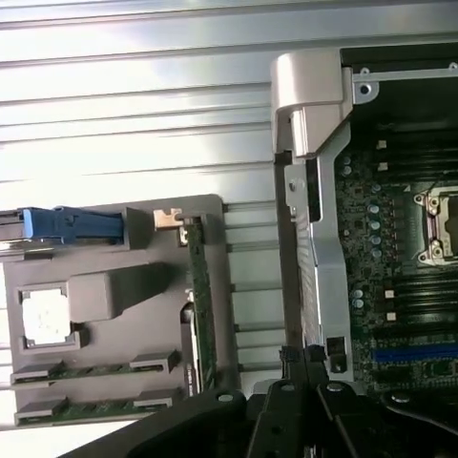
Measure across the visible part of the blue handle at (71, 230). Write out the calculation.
Real span ≈ 2.5 cm
Edge pixels: (71, 207), (71, 244)
Span in the image = 244 − 207 = 37 px
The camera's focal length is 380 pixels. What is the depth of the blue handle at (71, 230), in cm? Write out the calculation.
Depth = focal length × real span / span in the image = 380 × 2.5 / 37 = 25.7 cm
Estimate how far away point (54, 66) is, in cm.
37.2
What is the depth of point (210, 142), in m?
0.373
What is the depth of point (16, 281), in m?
0.361
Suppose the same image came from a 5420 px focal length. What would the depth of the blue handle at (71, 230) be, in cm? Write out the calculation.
Depth = focal length × real span / span in the image = 5420 × 2.5 / 37 = 366.2 cm
